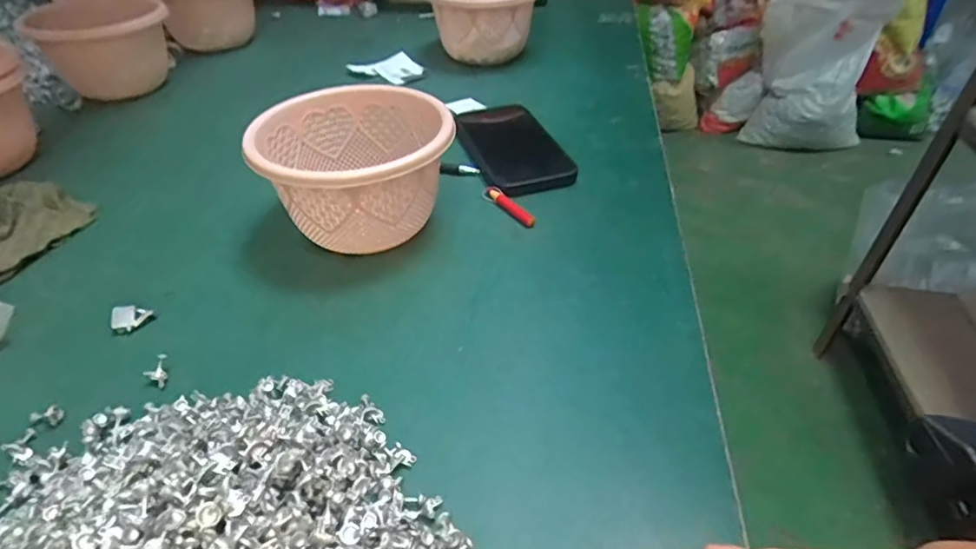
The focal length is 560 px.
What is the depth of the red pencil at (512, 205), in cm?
47.8
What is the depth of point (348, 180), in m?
0.39
